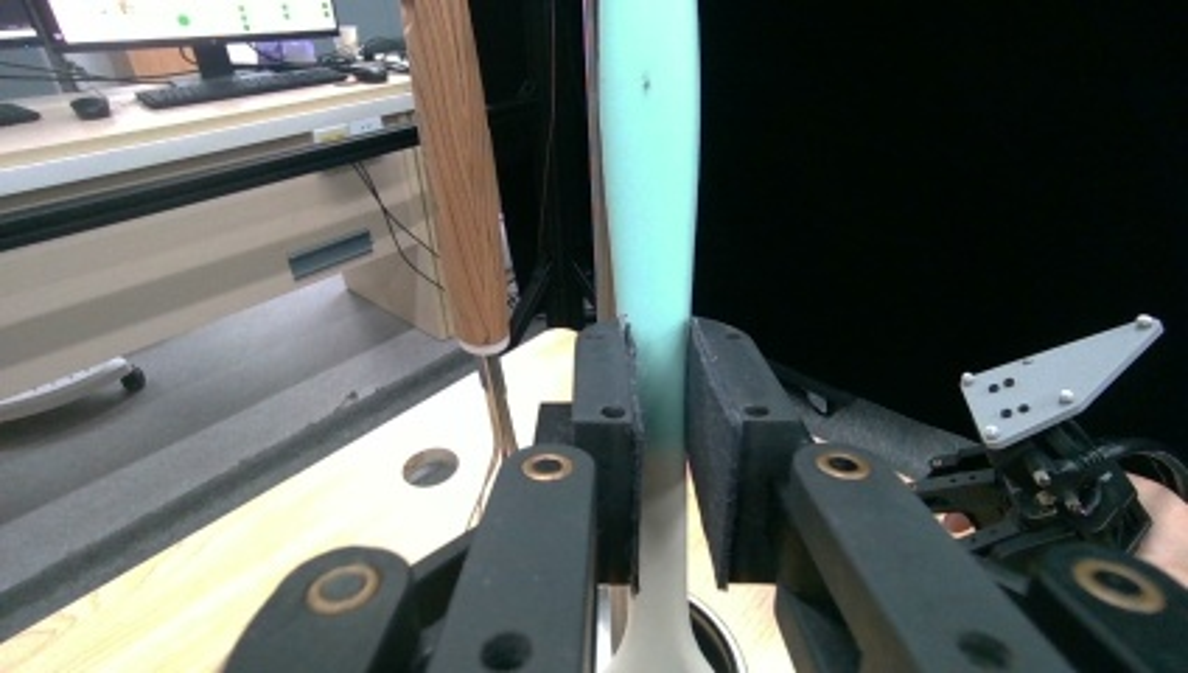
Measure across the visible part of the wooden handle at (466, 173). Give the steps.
Actual size ≈ 1.7 cm
Opposite edges: (428, 179), (495, 169)
Size in pixels = √((495 - 428)² + (179 - 169)²) = 68 px
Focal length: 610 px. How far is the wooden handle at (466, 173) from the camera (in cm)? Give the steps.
Depth = focal length · actual size / size in pixels = 610 · 1.7 / 68 = 15.2 cm
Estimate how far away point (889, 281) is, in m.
1.163
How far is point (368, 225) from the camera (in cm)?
151.3
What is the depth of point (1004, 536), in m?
0.298
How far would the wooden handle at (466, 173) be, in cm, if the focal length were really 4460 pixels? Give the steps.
Depth = focal length · actual size / size in pixels = 4460 · 1.7 / 68 = 111.5 cm
